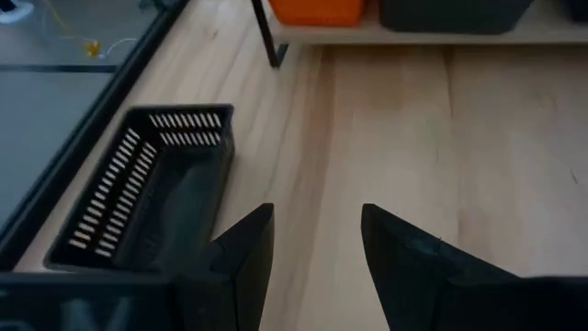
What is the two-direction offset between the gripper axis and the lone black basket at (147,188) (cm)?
It's 16.1 cm left and 6.5 cm down.
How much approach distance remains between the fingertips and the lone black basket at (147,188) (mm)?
I'd say 179 mm.
